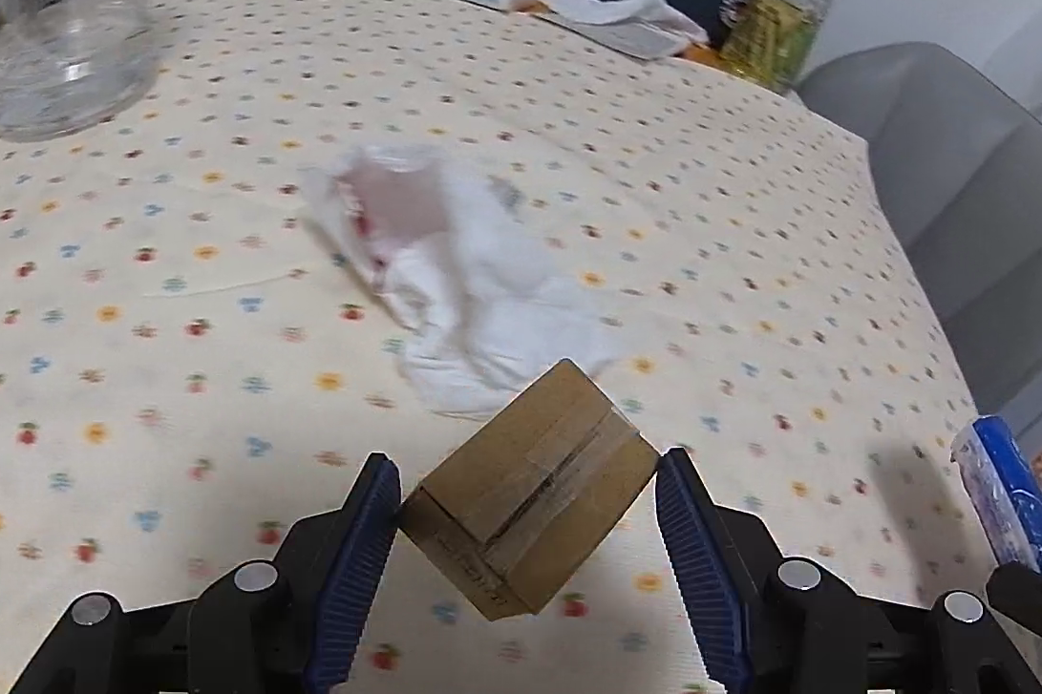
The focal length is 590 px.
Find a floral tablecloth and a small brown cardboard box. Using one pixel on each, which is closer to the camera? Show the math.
Floral tablecloth: pixel (46, 373), depth ≈ 14.9 cm
Small brown cardboard box: pixel (532, 517), depth ≈ 10.2 cm
Comparison: 10.2 < 14.9
Closer to the camera: small brown cardboard box
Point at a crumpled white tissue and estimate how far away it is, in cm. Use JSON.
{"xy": [467, 287], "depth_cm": 17.6}
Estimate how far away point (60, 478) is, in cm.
13.0
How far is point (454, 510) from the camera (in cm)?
9.9
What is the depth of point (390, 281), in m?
0.194
